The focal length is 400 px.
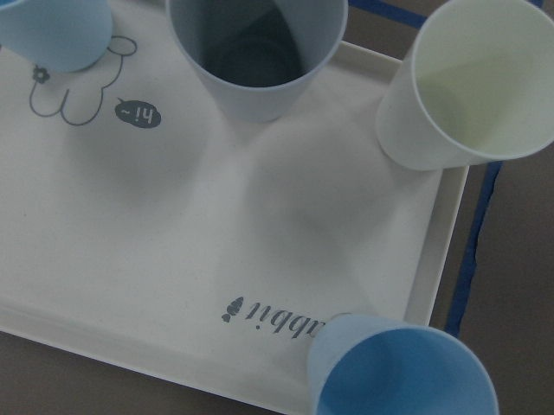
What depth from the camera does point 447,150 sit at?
18.1cm

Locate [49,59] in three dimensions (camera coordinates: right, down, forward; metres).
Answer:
(-0.125, -0.083, 0.220)

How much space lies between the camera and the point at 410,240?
25.1 cm

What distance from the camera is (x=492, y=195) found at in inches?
10.17

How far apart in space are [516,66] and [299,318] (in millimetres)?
180

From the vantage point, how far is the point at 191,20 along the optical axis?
0.19m

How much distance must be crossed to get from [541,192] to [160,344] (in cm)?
25.7

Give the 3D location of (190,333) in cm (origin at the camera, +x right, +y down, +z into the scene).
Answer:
(-5.1, 7.3, 23.7)

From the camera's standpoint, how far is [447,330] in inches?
9.91

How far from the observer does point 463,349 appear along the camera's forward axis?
16.8 cm

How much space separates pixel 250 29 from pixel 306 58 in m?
0.04

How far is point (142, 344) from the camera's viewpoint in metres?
0.23

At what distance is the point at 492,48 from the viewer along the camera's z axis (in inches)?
8.06

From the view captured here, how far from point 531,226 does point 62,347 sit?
292 mm

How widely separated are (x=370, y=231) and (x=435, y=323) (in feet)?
0.23

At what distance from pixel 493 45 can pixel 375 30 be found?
83 millimetres

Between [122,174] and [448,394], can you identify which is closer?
[448,394]

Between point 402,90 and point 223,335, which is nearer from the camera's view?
point 402,90

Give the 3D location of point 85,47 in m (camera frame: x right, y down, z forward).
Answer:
(-0.107, -0.091, 0.223)

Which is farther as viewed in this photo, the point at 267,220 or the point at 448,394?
the point at 267,220

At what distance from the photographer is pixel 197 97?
249 millimetres
